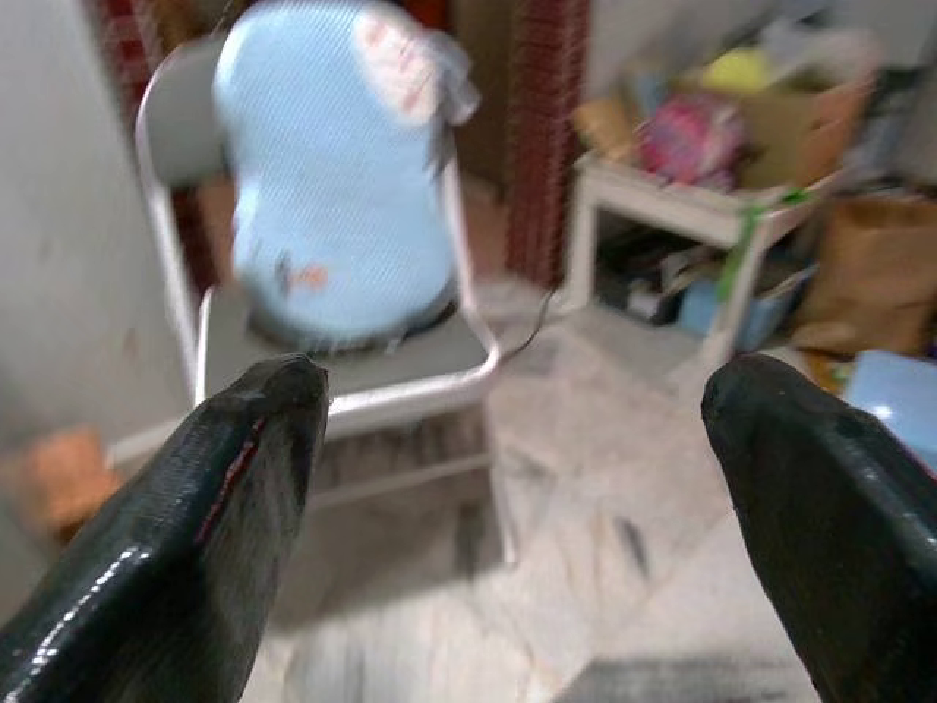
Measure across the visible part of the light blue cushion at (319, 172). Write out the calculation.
True size ~ 28.1 cm
Edge pixels: (235, 175), (438, 170)
Apparent size = sqrt((438 - 235)**2 + (175 - 170)**2) = 203 px
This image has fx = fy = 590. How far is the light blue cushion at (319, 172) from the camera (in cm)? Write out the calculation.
Distance from the camera = focal length * true size / apparent size = 590 * 28.1 / 203 = 81.7 cm
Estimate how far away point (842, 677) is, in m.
0.068
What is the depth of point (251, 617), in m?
0.073
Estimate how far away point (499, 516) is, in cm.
109.5
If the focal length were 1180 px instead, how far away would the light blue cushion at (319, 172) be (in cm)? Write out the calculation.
Distance from the camera = focal length * true size / apparent size = 1180 * 28.1 / 203 = 163.3 cm
